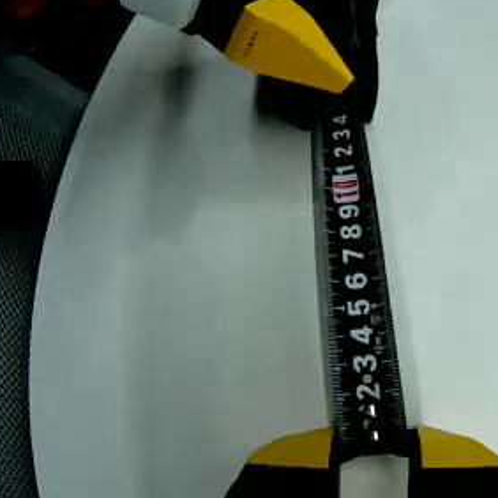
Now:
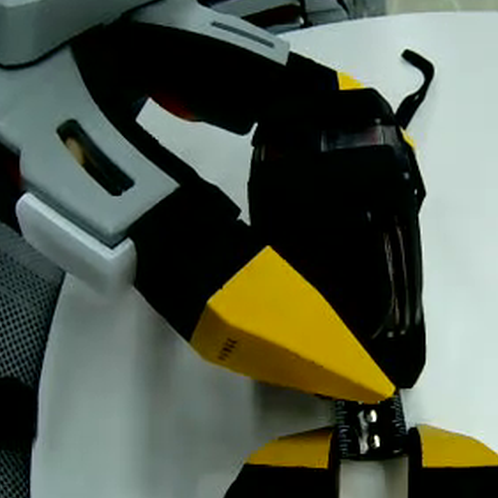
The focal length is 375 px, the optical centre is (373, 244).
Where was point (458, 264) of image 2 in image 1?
[415, 60]
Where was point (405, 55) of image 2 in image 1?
out of view
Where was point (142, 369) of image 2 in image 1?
[154, 148]
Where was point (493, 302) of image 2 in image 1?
[441, 84]
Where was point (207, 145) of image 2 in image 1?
hidden
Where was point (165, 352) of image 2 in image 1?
[176, 132]
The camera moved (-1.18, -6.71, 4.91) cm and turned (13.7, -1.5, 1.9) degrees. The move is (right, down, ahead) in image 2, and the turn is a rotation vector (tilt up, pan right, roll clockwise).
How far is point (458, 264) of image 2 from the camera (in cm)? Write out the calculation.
Match in image 1: (415, 60)
Lens distortion: too large to triangulate
Depth ~ 16.9 cm
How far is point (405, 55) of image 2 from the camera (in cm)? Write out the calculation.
Match in image 1: out of view, so can't triangulate
Depth ~ 29.2 cm
